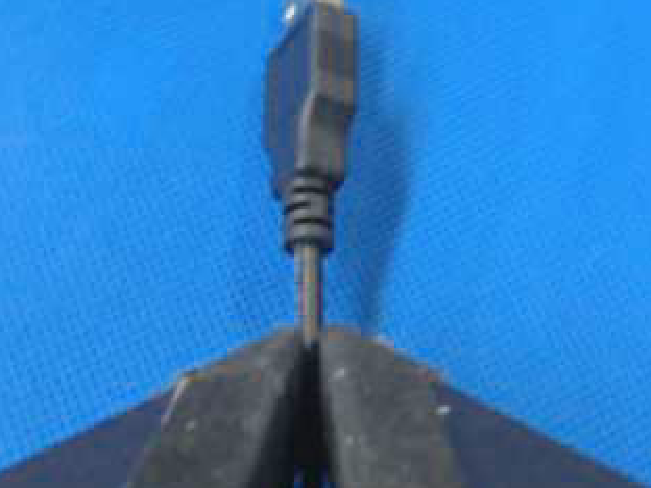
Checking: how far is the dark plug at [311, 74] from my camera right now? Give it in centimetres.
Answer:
about 15.7 centimetres
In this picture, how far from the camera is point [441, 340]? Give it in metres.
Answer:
about 0.180 metres
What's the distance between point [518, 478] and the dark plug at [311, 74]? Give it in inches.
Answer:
about 2.6 inches
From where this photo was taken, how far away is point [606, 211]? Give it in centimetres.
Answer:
about 19.1 centimetres
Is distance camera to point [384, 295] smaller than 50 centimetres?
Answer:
yes
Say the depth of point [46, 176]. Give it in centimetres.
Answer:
about 18.8 centimetres
